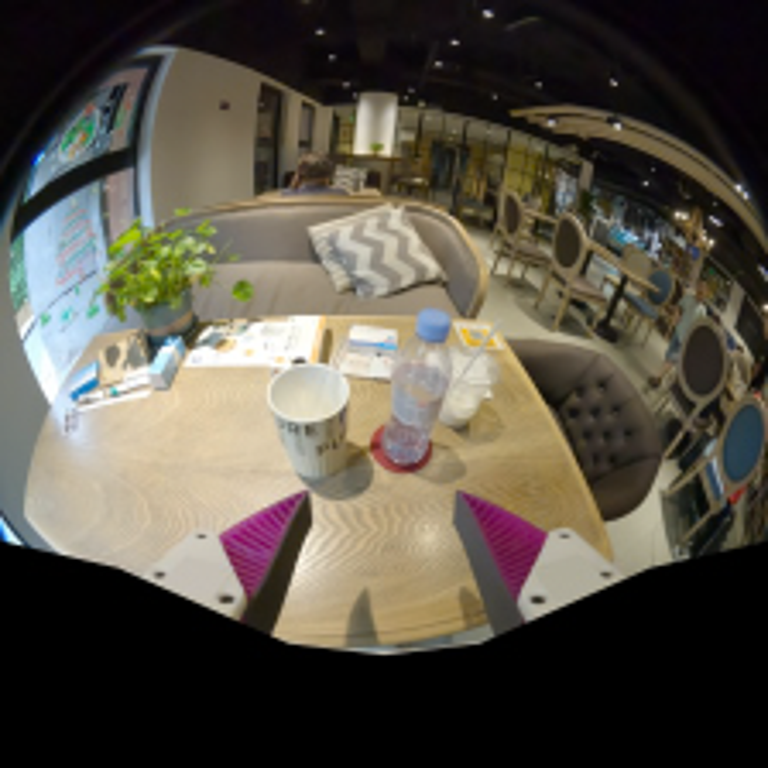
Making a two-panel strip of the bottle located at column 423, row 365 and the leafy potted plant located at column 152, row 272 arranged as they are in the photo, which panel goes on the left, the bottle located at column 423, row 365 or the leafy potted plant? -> the leafy potted plant
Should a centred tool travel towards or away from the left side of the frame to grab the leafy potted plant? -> towards
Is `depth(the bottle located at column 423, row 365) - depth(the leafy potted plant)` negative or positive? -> negative
